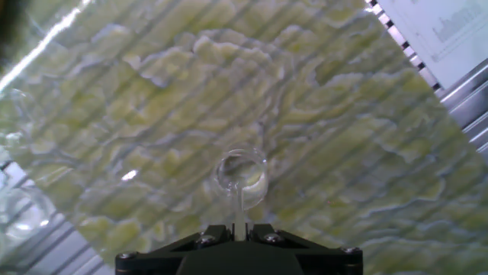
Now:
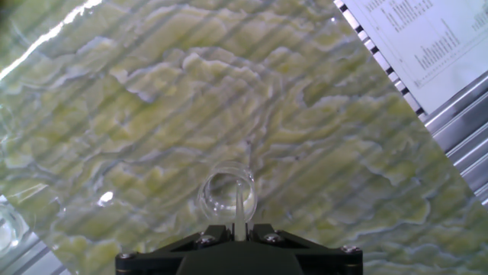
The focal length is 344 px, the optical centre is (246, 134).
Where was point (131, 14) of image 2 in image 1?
[141, 1]
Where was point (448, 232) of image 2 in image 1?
[464, 208]
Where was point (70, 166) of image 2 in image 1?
[91, 150]
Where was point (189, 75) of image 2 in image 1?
[200, 58]
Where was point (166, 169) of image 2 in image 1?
[181, 152]
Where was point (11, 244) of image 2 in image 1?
[40, 225]
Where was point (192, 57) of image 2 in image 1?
[202, 40]
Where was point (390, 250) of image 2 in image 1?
[402, 227]
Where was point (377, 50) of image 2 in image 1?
[392, 23]
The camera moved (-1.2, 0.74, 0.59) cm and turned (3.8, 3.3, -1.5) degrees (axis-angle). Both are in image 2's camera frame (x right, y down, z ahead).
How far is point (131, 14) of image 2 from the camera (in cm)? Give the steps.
Match in image 1: (141, 1)
Lens distortion: small
Corrected for the turn = (141, 1) rotated by (-3.8, -3.3, 1.5) degrees = (125, 21)
Shift in y = 21 - 14 = 7 px, too small to triangulate
Depth ~ 52.7 cm
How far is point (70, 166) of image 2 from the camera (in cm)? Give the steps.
Match in image 1: (91, 150)
Lens distortion: small
Corrected for the turn = (91, 150) rotated by (-3.8, -3.3, 1.5) degrees = (65, 169)
Shift in x = 65 - 70 = -5 px, too small to triangulate
Depth ~ 55.1 cm
